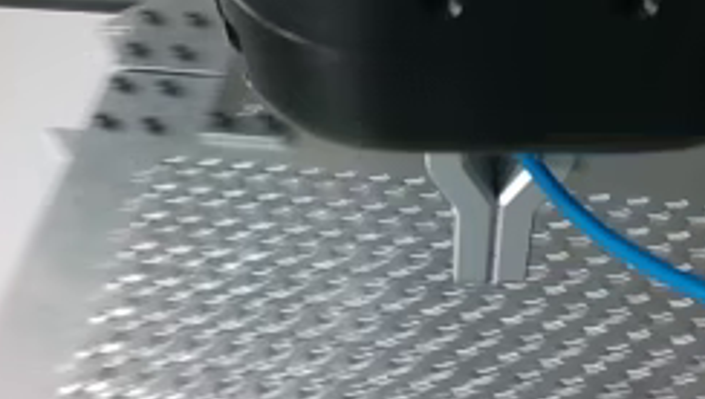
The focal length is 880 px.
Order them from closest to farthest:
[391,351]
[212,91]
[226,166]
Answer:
1. [391,351]
2. [226,166]
3. [212,91]

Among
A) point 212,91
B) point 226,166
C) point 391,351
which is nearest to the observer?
point 391,351

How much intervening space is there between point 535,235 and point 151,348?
0.661ft

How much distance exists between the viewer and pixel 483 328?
42.2 cm

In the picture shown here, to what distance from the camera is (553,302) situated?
0.425m

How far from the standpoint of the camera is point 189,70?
1.827 feet

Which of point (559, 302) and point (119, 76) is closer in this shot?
point (559, 302)

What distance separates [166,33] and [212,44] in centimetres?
3.4

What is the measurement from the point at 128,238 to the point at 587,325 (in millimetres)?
247

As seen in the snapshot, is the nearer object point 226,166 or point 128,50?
point 226,166

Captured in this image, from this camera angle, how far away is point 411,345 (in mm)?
423

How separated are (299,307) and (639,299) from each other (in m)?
0.169

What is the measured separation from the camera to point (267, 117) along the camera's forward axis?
0.518 metres

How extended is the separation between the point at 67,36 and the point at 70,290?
1185 mm

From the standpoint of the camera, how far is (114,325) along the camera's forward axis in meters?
0.455

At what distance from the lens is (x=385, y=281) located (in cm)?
44.6

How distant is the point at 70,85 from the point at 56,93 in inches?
1.04

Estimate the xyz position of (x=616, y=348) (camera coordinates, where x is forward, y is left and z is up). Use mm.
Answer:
(406, -125, -70)

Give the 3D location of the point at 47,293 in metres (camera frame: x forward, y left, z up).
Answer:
(0.473, 0.158, -0.049)

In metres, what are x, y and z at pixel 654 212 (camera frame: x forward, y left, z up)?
(0.447, -0.157, -0.007)

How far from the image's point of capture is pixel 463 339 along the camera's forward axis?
0.420m

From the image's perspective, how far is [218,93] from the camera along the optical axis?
1.753ft
